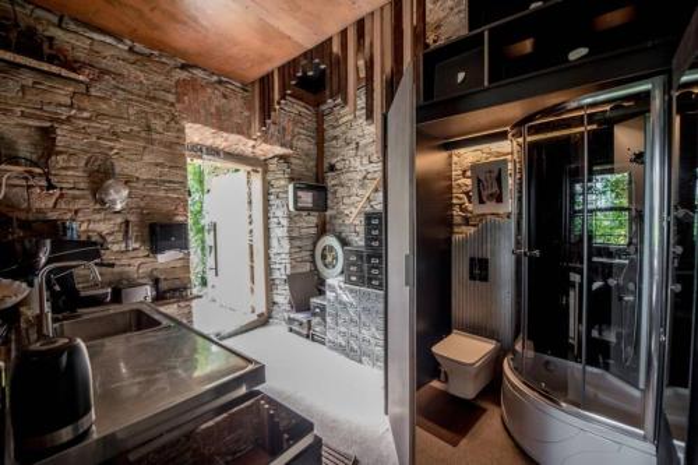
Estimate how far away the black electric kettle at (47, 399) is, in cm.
64.7
